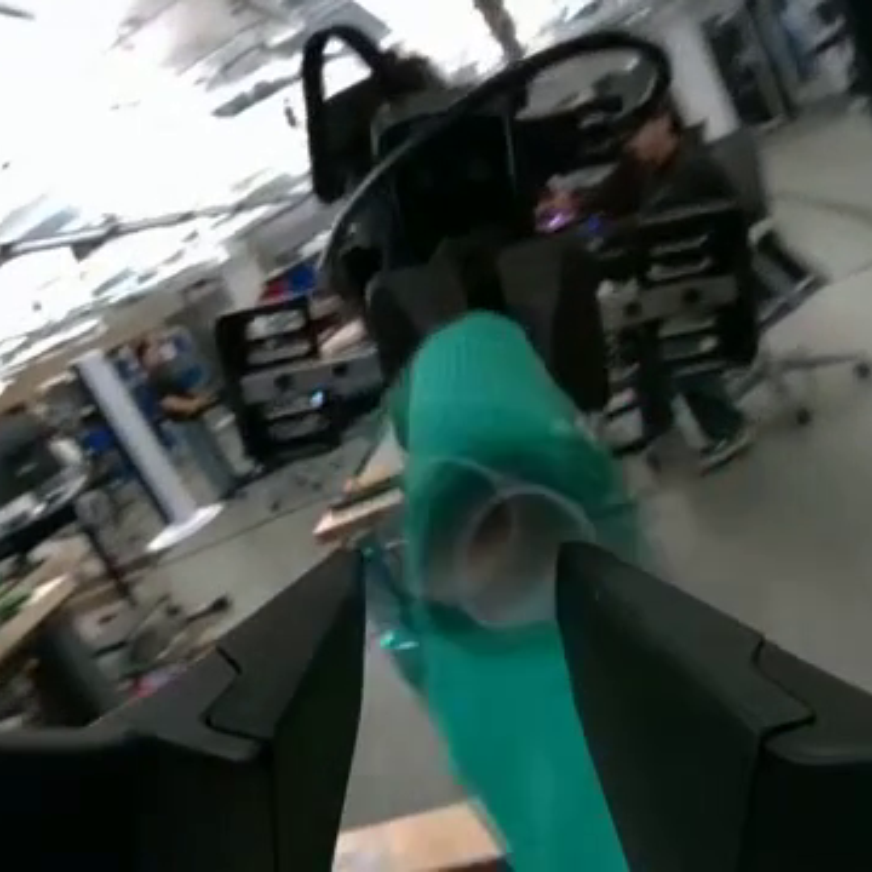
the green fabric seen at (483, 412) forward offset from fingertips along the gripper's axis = 2 centimetres
